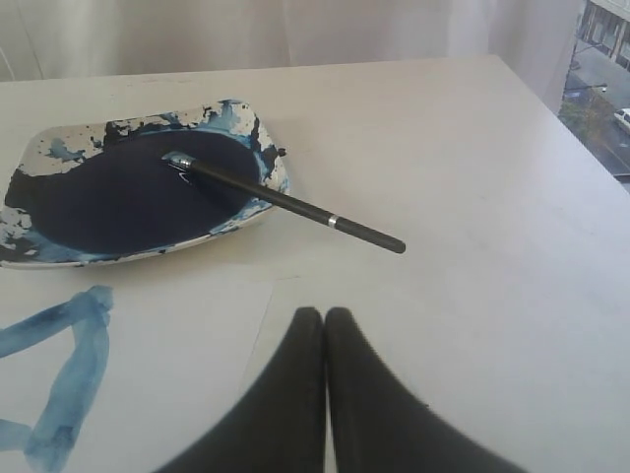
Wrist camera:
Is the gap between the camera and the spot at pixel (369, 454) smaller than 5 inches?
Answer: Yes.
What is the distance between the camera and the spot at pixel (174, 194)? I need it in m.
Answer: That's 0.439 meters.
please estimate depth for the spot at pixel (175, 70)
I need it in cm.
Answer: About 78.5 centimeters from the camera.
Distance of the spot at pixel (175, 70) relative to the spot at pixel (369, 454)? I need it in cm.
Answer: The distance is about 80.3 centimeters.
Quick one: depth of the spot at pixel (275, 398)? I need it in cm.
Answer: 7.9 centimeters.
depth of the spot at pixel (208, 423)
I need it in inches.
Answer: Maybe 10.5 inches.
